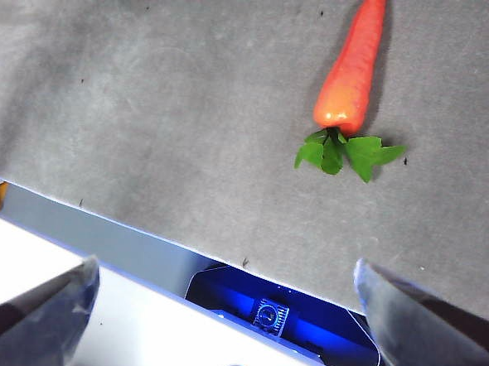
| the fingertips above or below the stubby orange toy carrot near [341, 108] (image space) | below |
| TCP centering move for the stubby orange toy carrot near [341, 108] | right: 9cm, then up: 3cm |
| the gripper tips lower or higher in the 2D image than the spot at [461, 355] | higher |
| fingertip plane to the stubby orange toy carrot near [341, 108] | 19cm |
